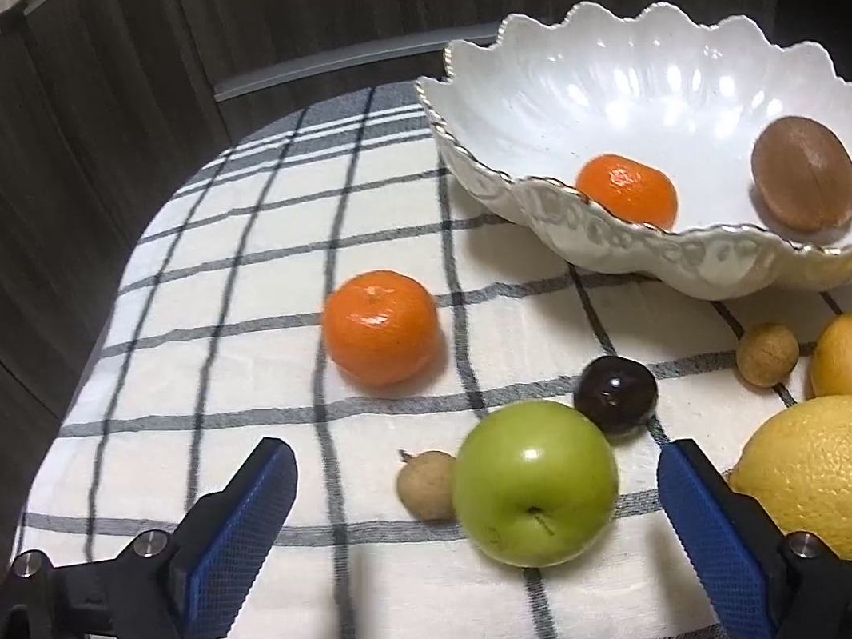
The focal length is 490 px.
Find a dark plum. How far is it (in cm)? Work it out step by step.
Location: (615, 394)
Edge pixels: (586, 365), (649, 423)
Span in pixels = sqrt((649 - 586)^2 + (423 - 365)^2) = 86 px
Physical span: about 3.0 cm
Depth = focal length * physical span / span in pixels = 490 * 3.0 / 86 = 17.1 cm
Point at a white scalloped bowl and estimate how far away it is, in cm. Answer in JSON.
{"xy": [642, 254], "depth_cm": 16.4}
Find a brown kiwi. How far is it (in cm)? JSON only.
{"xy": [803, 174], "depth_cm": 18.8}
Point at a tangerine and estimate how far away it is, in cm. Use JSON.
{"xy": [627, 190], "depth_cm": 19.4}
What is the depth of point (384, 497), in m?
0.16
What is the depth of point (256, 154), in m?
0.36
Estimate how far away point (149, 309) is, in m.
0.25
